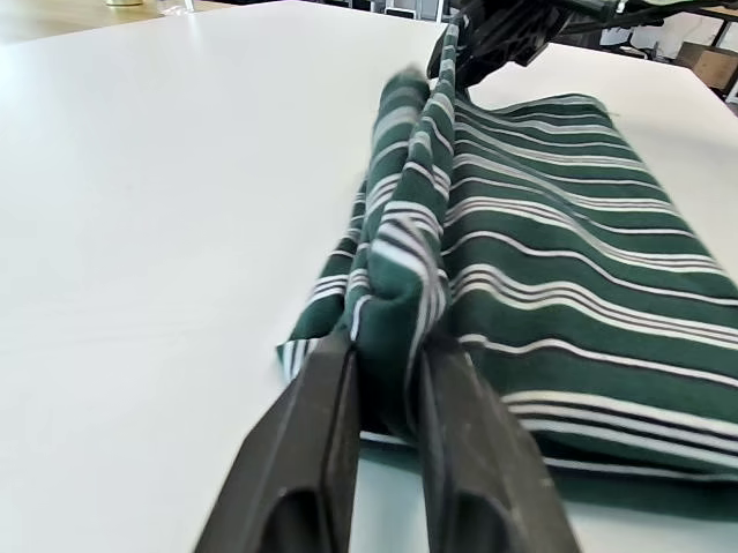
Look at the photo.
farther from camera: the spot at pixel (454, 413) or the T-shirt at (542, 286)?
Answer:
T-shirt at (542, 286)
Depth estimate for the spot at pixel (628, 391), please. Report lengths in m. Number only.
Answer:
0.105
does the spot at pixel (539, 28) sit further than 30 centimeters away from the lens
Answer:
No
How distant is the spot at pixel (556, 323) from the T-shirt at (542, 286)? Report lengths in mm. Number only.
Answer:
16
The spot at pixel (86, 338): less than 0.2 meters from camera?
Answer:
Yes
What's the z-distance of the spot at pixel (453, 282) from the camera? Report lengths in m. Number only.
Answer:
0.123
